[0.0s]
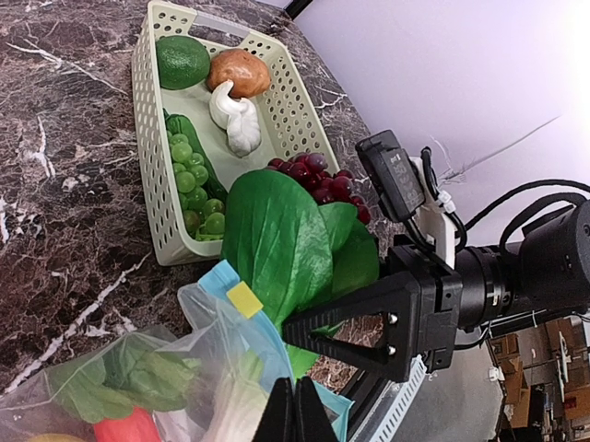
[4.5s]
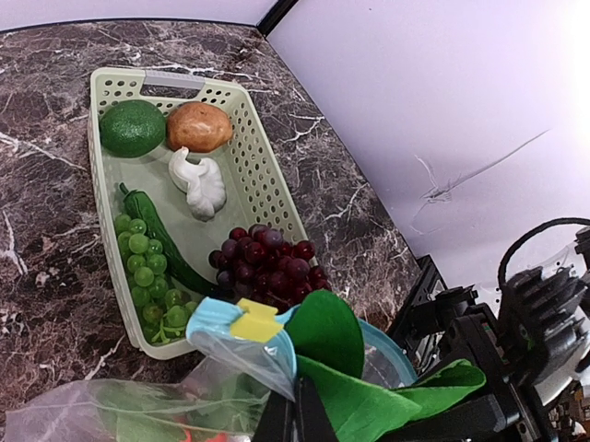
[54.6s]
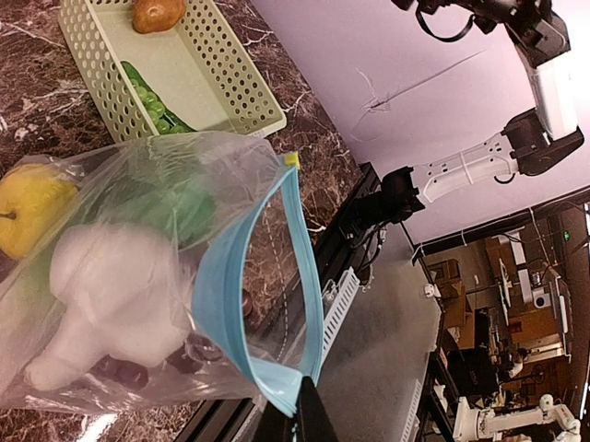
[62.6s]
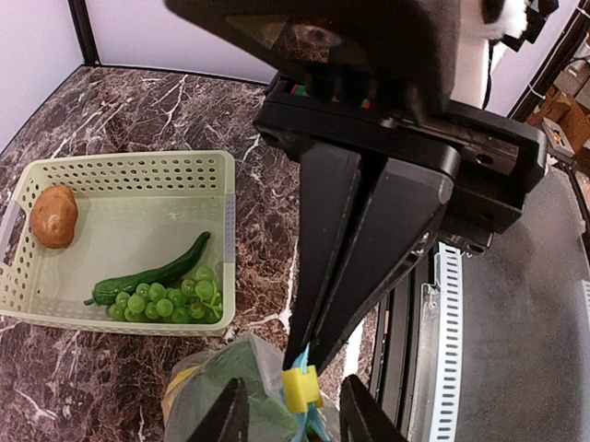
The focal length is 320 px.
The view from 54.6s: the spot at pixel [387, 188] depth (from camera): 57.4 cm
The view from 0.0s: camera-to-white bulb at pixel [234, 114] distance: 34.7 cm
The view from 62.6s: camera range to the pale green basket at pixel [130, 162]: 35.9 cm
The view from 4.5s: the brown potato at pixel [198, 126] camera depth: 36.1 cm
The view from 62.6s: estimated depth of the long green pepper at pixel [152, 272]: 33.2 cm
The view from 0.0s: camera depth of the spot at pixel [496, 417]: 61.5 cm
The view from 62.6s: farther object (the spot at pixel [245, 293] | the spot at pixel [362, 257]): The spot at pixel [245, 293]
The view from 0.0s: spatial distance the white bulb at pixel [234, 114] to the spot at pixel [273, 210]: 21.2 cm
